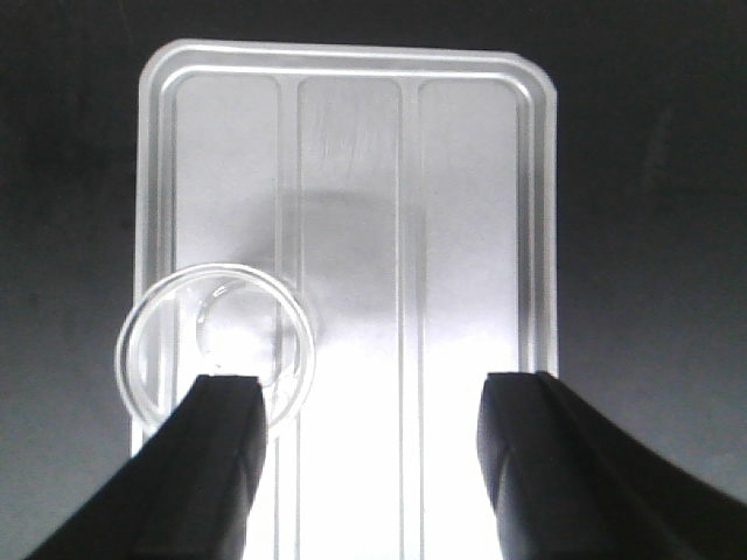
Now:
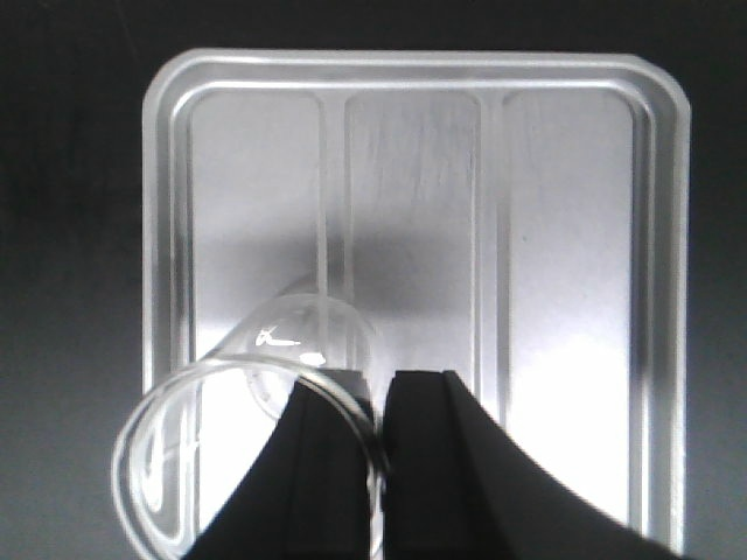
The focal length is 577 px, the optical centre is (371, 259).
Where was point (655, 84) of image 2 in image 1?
[532, 77]
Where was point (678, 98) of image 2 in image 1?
[548, 88]
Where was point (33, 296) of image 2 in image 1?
[44, 234]
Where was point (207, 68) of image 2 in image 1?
[190, 54]
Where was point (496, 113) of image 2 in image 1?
[414, 97]
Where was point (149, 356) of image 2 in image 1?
[140, 278]
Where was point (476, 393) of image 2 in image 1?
[398, 312]
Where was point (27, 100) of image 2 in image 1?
[43, 77]
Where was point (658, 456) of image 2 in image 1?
[536, 360]
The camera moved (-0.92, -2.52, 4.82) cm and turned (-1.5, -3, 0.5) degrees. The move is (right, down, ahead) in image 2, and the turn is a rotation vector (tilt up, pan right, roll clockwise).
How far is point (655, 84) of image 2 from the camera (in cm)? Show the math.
In image 1: (532, 77)
Lens distortion: small
Without the rotation = (532, 77) rotated by (1.5, 3, -0.5) degrees = (565, 56)
Disparity in x = 565 - 655 = -90 px
Pixels from centre = 565 - 371 = 194 px
Depth = (focal length * move right - pixels from centre * move ahead) / disparity = (577 * (-0.92) - 194 * 4.82) / (-90) = (-530.84 - 935.08) / (-90) = -1465.92 / (-90) = 16.3 cm
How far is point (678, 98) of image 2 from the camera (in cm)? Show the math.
In image 1: (548, 88)
Lens distortion: small
Without the rotation = (548, 88) rotated by (1.5, 3, -0.5) degrees = (582, 67)
Disparity in x = 582 - 678 = -96 px
Pixels from centre = 582 - 371 = 211 px
Depth = (focal length * move right - pixels from centre * move ahead) / disparity = (577 * (-0.92) - 211 * 4.82) / (-96) = (-530.84 - 1017.02) / (-96) = -1547.86 / (-96) = 16.1 cm
